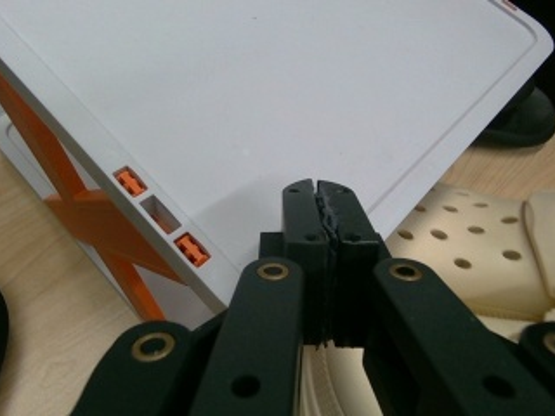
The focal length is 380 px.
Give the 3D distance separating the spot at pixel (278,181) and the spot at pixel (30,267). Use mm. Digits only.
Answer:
212
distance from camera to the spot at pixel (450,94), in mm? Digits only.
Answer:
165
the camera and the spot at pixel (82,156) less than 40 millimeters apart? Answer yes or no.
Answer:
No.
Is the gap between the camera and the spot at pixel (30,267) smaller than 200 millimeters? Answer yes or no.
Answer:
No.
